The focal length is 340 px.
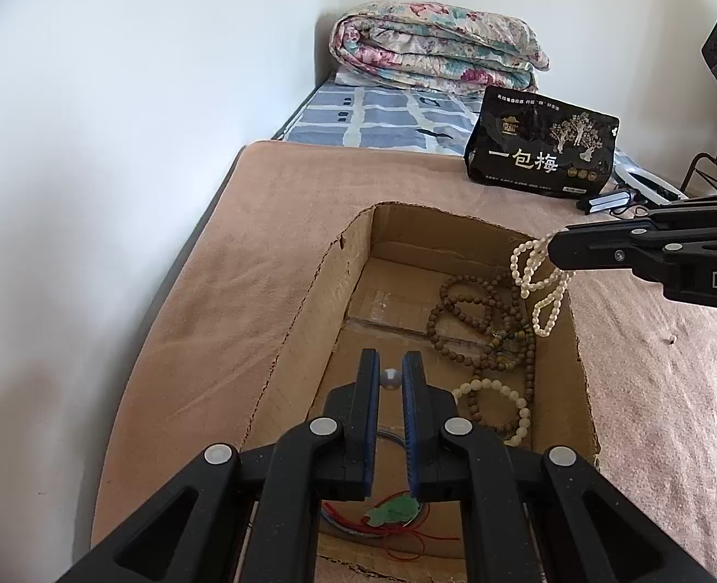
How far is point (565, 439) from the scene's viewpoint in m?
0.161

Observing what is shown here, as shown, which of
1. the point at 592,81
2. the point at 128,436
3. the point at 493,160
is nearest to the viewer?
the point at 128,436

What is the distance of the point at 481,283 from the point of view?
292 millimetres

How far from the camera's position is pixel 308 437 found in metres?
0.077

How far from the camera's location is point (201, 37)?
272mm

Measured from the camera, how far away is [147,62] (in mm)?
204

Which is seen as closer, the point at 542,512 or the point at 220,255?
the point at 542,512

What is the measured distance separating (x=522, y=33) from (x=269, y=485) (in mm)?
1220

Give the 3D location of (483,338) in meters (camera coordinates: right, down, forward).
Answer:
(0.098, 0.038, 0.254)

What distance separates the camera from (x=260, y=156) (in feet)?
1.494

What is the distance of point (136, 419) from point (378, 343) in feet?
0.639

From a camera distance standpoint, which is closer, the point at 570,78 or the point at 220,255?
the point at 220,255

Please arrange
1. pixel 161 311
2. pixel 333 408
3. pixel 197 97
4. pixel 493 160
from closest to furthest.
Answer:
1. pixel 333 408
2. pixel 161 311
3. pixel 197 97
4. pixel 493 160

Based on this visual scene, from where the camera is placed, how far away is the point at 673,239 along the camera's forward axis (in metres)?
0.083

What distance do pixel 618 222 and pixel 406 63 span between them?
3.317 ft

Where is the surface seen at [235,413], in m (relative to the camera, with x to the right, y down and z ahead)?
(-0.085, 0.084, 0.212)

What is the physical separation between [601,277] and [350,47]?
946 millimetres

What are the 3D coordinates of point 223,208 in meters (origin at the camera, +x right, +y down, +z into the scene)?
(-0.164, -0.098, 0.379)

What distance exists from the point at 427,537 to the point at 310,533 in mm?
148

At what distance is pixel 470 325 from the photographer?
10.28 inches

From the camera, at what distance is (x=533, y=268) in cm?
15.5

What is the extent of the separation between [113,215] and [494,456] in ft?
0.953

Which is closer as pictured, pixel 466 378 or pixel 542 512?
pixel 542 512
